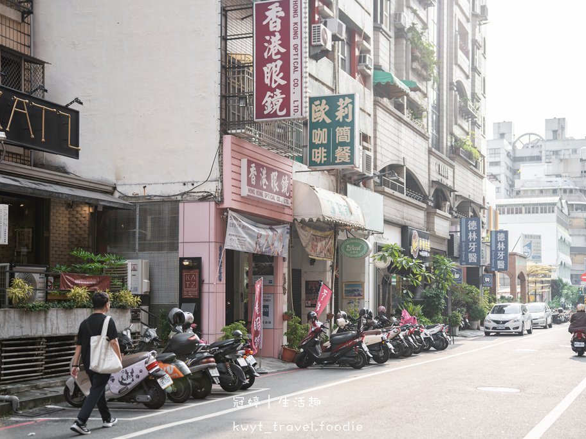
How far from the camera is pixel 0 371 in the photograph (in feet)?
42.6

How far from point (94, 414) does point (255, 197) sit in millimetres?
9279

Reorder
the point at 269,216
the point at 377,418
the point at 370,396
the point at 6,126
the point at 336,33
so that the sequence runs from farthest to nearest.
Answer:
1. the point at 336,33
2. the point at 269,216
3. the point at 6,126
4. the point at 370,396
5. the point at 377,418

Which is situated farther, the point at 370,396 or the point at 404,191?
the point at 404,191

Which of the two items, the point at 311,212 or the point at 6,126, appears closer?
the point at 6,126

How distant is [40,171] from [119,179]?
8.59 ft

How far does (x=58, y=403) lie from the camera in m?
12.8

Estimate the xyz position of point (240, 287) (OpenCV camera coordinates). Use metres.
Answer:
(-1.59, 2.08, 23.34)

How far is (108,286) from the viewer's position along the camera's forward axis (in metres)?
16.7

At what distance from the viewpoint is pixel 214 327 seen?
18575 millimetres

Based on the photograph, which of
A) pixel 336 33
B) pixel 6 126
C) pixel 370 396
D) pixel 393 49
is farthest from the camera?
pixel 393 49

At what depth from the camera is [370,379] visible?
15951 mm

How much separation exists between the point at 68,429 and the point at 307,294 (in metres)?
16.7

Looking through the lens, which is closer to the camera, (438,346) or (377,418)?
(377,418)

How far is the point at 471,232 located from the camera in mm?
45809

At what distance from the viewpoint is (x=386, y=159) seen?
3213 centimetres

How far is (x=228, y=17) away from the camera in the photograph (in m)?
20.3

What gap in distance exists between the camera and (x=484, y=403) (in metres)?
12.1

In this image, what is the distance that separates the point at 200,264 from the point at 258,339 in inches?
90.6

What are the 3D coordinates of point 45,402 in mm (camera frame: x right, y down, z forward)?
(-4047, 3003, 12581)

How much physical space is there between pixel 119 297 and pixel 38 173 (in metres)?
3.54

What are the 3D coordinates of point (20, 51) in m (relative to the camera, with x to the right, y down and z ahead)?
(-6.98, -4.32, 19.70)

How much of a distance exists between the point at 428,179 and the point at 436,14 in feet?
37.6
